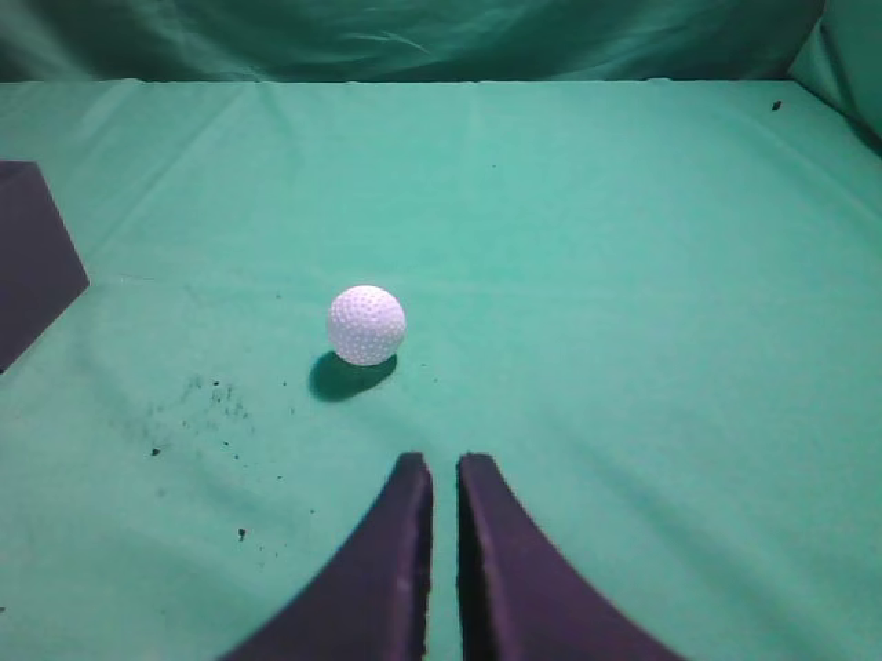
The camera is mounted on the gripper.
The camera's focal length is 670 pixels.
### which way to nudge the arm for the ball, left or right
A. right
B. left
B. left

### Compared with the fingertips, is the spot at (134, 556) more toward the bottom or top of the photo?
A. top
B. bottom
B. bottom

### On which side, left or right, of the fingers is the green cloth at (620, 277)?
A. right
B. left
A. right

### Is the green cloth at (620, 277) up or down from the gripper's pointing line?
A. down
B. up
A. down

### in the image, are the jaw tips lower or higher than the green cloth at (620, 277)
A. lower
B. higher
A. lower

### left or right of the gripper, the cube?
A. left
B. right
A. left

